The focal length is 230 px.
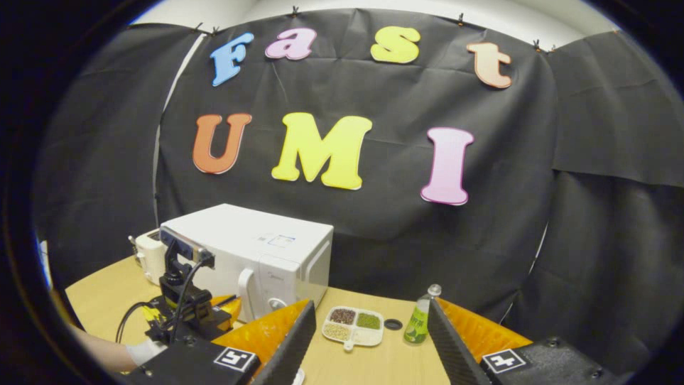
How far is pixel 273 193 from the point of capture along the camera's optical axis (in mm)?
870

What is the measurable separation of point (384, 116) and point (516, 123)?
50.1 cm

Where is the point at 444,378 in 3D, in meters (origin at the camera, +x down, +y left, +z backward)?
(0.475, -0.221, -0.299)

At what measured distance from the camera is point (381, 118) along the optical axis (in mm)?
760

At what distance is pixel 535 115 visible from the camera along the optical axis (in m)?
0.569

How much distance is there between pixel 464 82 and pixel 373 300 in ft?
3.121

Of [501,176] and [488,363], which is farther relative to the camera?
[501,176]

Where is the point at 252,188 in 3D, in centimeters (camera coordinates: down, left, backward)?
(-2.5, 36.3, -86.4)

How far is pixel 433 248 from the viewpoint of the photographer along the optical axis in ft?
2.390

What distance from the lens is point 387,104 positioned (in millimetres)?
749

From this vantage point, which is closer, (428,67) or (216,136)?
(428,67)

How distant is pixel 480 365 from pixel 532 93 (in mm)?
1001

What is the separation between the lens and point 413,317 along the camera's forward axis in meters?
0.434

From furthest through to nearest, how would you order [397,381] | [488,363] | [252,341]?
[397,381] → [252,341] → [488,363]

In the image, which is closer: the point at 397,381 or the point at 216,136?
the point at 397,381

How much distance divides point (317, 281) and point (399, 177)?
1.527 ft

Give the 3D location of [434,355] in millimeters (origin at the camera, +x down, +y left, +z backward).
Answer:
(461, -221, -387)

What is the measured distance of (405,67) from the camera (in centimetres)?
70.9

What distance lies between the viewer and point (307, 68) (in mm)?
789

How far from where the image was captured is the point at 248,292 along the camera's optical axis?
0.397m

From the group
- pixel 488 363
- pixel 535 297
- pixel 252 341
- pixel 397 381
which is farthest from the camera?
pixel 535 297

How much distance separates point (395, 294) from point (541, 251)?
61.5 cm

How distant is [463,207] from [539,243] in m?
0.384
